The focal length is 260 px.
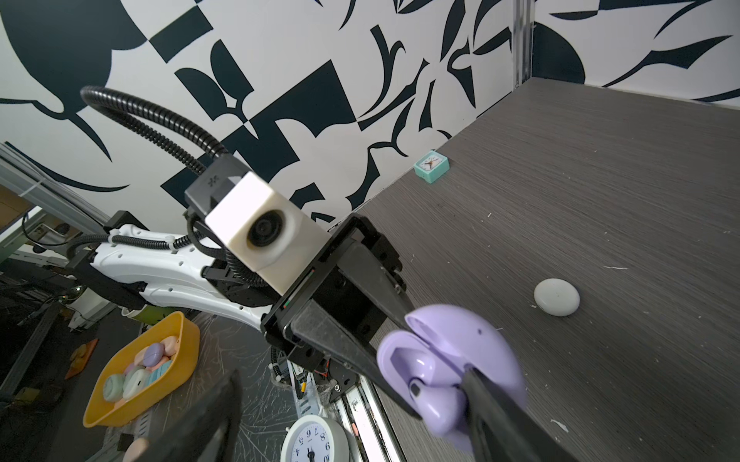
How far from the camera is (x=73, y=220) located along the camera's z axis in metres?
0.474

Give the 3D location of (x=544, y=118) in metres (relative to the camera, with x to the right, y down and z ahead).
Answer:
(0.426, -0.243, 0.577)

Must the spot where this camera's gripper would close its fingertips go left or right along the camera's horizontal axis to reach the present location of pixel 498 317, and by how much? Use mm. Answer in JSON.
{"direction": "right", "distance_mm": 216}

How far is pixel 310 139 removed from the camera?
1.978ft

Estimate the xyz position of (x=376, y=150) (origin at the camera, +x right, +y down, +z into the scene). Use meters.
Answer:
(0.060, -0.208, 0.687)

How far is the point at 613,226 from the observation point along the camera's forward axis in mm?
387

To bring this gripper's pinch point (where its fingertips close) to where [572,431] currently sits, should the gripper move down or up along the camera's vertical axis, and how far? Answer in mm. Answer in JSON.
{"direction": "down", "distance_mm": 153}

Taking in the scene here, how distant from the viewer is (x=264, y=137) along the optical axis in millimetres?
561

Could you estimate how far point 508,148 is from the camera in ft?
1.870

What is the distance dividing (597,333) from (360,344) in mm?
363

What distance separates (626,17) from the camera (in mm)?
493

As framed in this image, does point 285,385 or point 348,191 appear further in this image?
point 348,191

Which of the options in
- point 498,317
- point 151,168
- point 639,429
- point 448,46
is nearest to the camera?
point 639,429

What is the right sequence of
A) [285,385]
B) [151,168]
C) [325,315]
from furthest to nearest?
1. [151,168]
2. [285,385]
3. [325,315]

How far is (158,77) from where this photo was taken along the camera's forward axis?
1.450 ft

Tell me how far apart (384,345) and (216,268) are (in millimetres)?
253

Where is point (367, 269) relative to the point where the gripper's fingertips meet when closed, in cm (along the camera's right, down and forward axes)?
(0.9, -3.1, 5.7)

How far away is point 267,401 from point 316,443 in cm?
14.2

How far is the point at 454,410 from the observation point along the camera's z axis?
86 millimetres

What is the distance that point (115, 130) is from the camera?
456 mm

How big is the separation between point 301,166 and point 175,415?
558 mm

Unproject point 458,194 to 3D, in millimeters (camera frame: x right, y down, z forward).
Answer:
(224, -79, 554)

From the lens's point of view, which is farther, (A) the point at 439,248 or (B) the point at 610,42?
(B) the point at 610,42

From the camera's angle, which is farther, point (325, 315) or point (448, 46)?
point (448, 46)

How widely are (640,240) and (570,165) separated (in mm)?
172

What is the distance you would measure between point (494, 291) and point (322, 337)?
360 millimetres

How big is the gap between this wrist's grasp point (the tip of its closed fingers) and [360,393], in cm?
35.9
